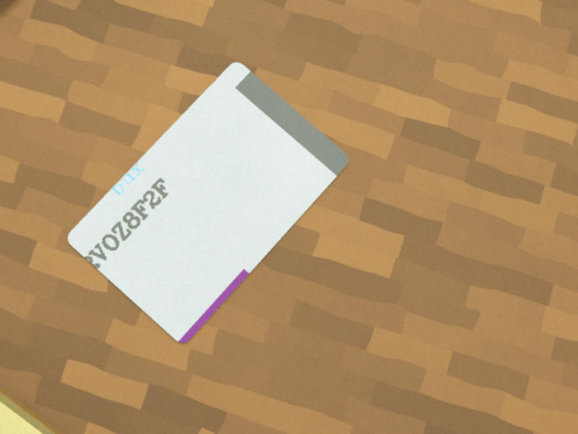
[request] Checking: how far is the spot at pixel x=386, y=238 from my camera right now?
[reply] Maybe 31.6 cm.
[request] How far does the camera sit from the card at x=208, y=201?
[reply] That's 31.4 cm.
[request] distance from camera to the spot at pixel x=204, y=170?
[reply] I'd say 31.6 cm.
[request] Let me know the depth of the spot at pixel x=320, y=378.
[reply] Its depth is about 30.5 cm.
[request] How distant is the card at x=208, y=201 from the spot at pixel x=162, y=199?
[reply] Estimated: 1.6 cm.
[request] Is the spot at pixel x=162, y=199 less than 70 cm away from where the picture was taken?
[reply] yes
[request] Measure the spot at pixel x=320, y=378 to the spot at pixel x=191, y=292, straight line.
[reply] Looks like 5.1 cm.
